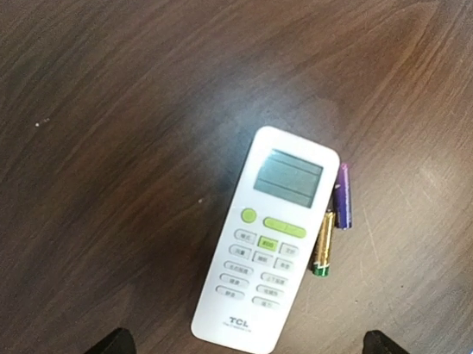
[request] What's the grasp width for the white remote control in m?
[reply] The white remote control is roughly 0.055 m across.
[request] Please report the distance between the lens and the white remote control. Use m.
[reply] By my estimate, the white remote control is 0.168 m from the camera.
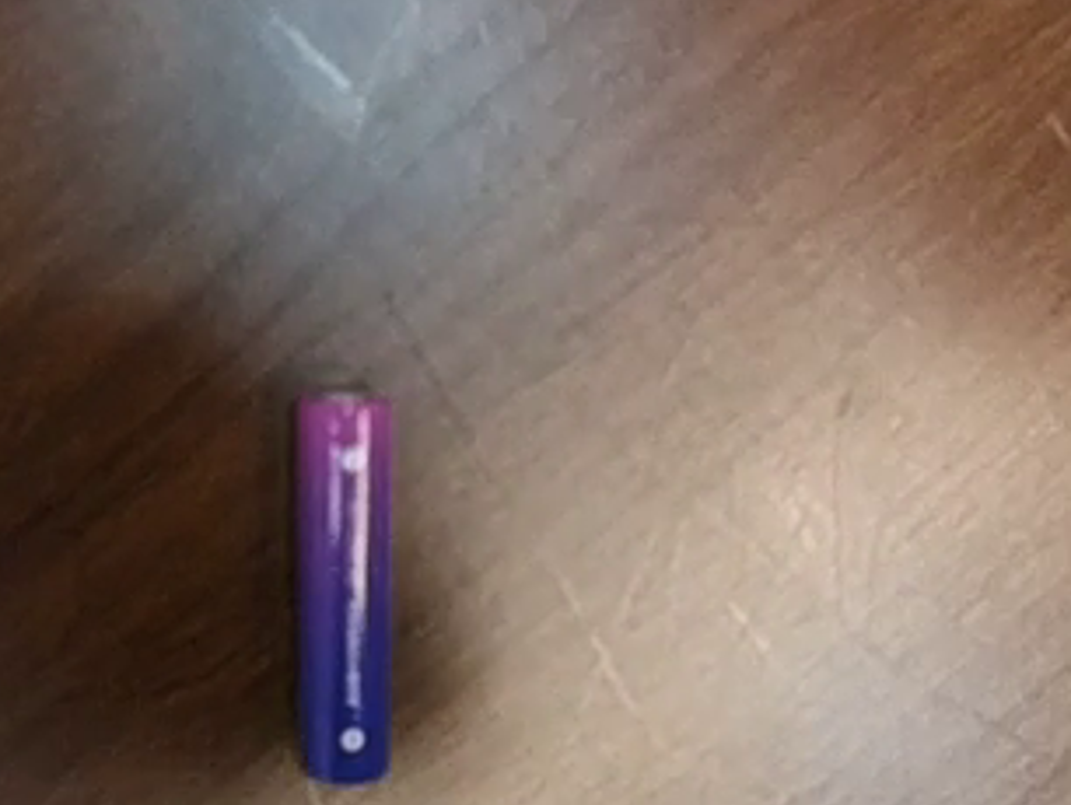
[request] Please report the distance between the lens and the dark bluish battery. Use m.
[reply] By my estimate, the dark bluish battery is 0.122 m from the camera.
